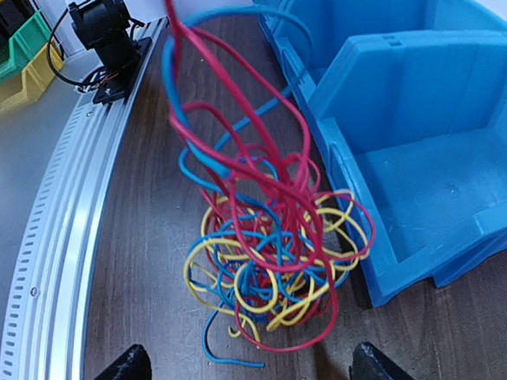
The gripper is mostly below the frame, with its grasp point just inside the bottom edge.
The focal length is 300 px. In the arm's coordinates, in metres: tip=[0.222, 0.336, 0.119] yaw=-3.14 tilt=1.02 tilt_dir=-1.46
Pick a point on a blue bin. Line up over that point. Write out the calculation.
Blue bin: at (407, 93)
Going straight down, the gripper lands at: (280, 372)
Error right in the picture ≈ 0.126 m
Error up in the picture ≈ 0.182 m
Picture right, in the arm's axes = (cos(yaw), sin(yaw)) = (cos(-3.14), sin(-3.14)) = (-1.000, -0.002)
Picture up, in the arm's axes = (-sin(yaw), cos(yaw)) = (0.002, -1.000)
Move = error right × picture right + error up × picture up = 0.126 × (-1.000, -0.002) + 0.182 × (0.002, -1.000) = (-0.126, -0.182) m
New position = tip + move = (0.222, 0.336) + (-0.126, -0.182) = (0.096, 0.154) m
Length of the move = √((-0.126)² + (-0.182)²) = 0.221 m
Lined up before the move (within 0.02 m)? 0.221 ≥ 0.02, so no
